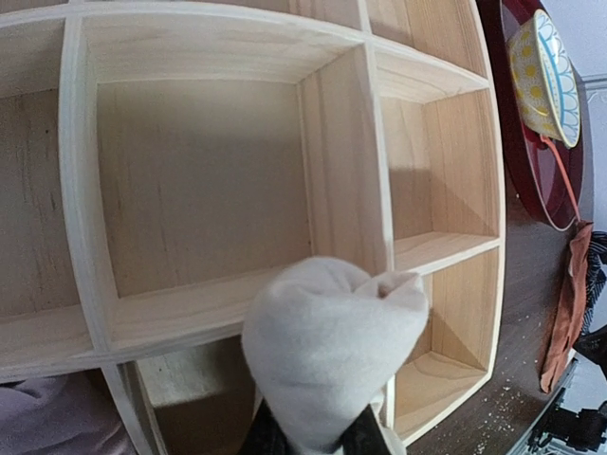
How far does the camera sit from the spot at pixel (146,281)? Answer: Approx. 10.5 cm
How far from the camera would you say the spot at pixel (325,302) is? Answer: Approx. 6.6 cm
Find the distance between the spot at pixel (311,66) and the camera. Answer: Approx. 11.0 cm
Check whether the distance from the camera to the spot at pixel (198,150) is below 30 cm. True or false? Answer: True
